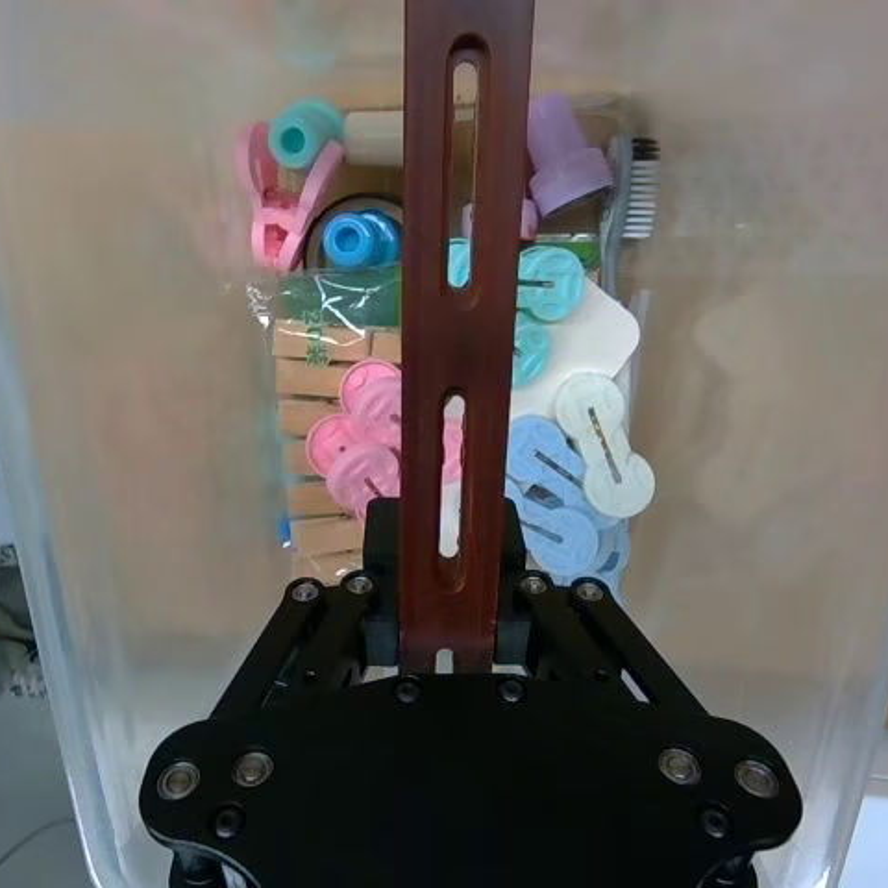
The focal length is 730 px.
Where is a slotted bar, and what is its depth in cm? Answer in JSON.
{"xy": [457, 332], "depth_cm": 12.9}
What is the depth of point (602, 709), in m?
0.119
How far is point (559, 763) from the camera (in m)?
0.110
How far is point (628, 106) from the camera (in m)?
0.244
